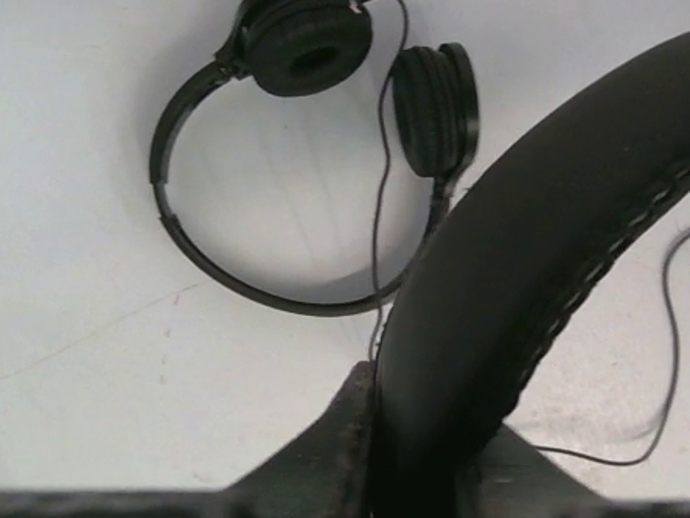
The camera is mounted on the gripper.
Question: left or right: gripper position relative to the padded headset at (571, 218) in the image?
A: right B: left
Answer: B

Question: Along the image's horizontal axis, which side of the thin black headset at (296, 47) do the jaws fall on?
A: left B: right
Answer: B

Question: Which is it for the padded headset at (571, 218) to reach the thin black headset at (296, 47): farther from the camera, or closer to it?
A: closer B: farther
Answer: B

